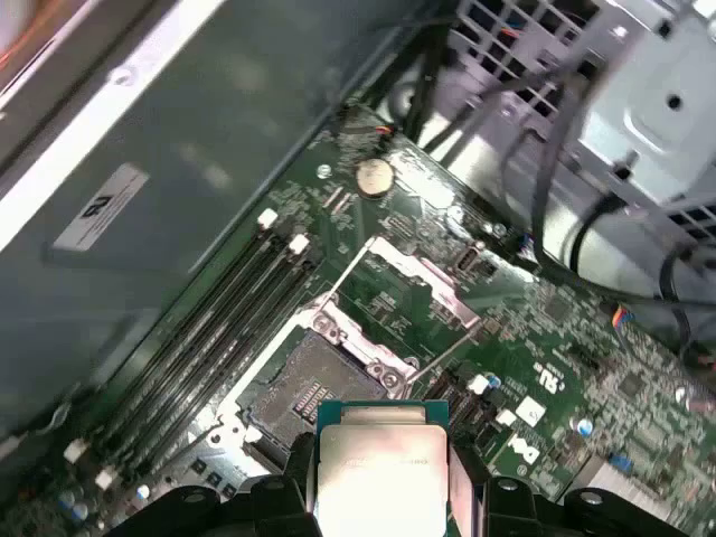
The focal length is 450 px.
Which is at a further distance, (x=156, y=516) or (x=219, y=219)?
(x=219, y=219)

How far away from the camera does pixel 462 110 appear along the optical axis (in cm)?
26.0

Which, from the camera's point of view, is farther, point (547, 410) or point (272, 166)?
point (547, 410)

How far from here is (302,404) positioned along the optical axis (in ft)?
0.770

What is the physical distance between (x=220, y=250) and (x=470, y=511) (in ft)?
0.585

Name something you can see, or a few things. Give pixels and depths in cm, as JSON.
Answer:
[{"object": "open socket", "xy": [304, 387], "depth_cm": 23.5}, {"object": "cpu", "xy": [379, 461], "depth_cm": 14.6}]

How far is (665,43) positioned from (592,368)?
0.161 m

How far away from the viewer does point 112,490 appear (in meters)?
0.232

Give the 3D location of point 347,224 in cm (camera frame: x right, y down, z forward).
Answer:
(-0.5, -2.8, 24.4)

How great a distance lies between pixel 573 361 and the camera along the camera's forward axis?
9.66 inches

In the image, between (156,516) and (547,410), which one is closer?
(156,516)

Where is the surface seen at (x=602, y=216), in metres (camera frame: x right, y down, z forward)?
(0.146, -0.035, 0.262)

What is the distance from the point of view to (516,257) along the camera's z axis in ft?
0.812

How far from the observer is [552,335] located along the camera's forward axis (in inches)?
9.68

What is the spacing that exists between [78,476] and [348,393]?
0.149 metres

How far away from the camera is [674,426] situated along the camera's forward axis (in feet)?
0.805

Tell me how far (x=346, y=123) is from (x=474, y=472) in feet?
0.642

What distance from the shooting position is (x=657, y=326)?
0.851ft
